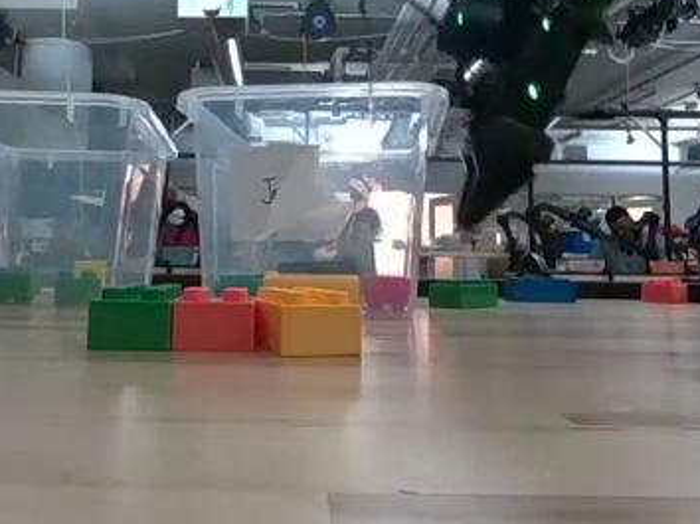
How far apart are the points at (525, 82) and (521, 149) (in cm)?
9.1
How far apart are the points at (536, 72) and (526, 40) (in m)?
0.032
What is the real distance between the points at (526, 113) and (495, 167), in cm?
5.6
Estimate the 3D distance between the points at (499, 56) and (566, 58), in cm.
7.6
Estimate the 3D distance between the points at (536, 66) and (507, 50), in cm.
5.5
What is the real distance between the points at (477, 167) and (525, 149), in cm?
5.5
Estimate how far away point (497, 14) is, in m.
0.599
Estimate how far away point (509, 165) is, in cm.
54.0
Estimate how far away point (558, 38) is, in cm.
56.2
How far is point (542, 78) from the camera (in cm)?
56.6
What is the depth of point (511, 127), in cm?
51.0
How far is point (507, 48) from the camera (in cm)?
61.3
